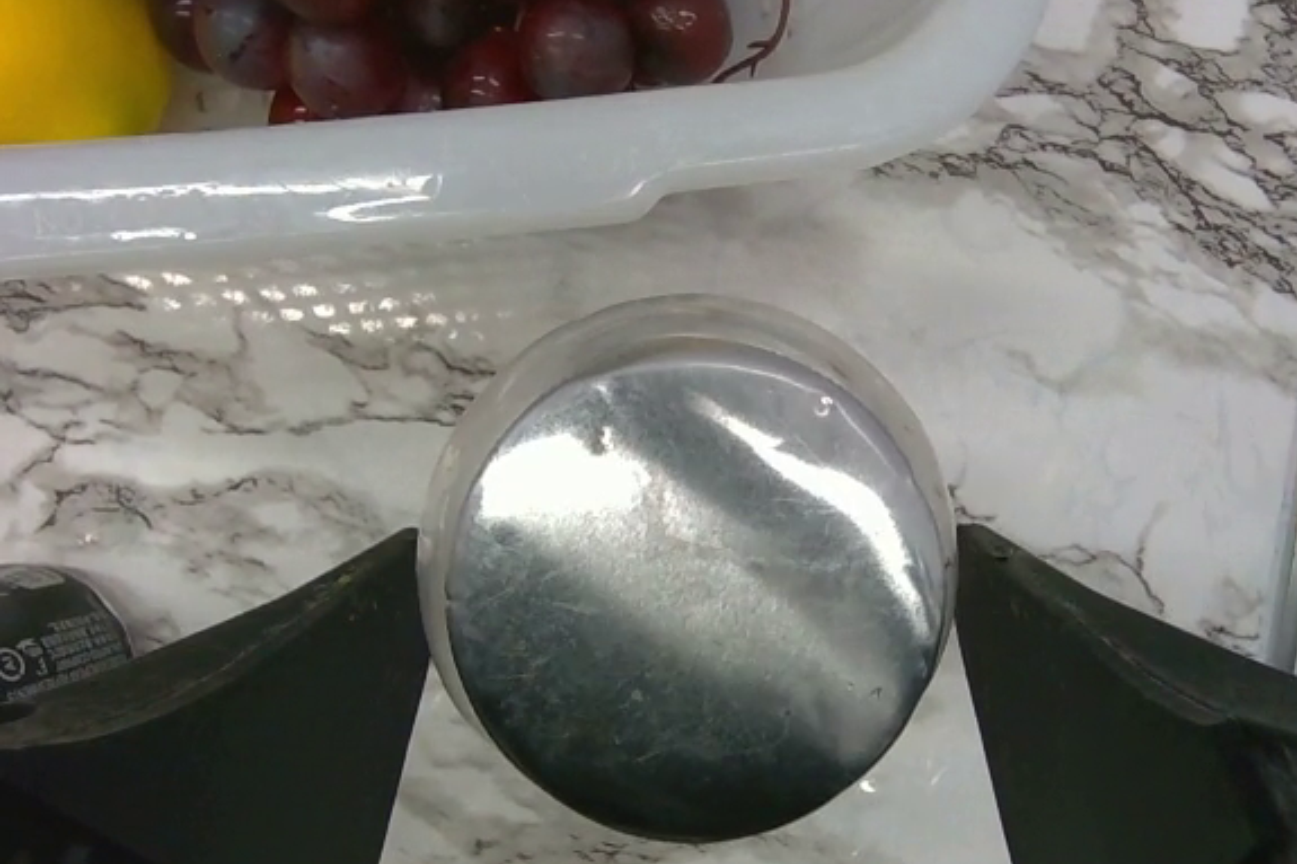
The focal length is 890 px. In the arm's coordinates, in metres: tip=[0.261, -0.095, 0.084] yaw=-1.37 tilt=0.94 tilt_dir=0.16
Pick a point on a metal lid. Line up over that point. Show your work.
Metal lid: pixel (689, 542)
Going straight down, the gripper lands at: (691, 550)
Gap right in the image ≈ -0.001 m
Gap up in the image ≈ 0.004 m
Image right, in the arm's axes = (cos(yaw), sin(yaw)) = (cos(-1.37), sin(-1.37)) = (0.199, -0.980)
Image up, in the arm's axes = (-sin(yaw), cos(yaw)) = (0.980, 0.199)
Move = gap right · image right + gap up · image up = -0.001 · (0.199, -0.980) + 0.004 · (0.980, 0.199) = (0.004, 0.002) m
Target = tip + move = (0.261, -0.095) + (0.004, 0.002) = (0.265, -0.093) m
Distance to move = √(0.004² + 0.002²) = 0.004 m
Lined up before the move (within 0.02 m)? 0.004 < 0.02, so yes
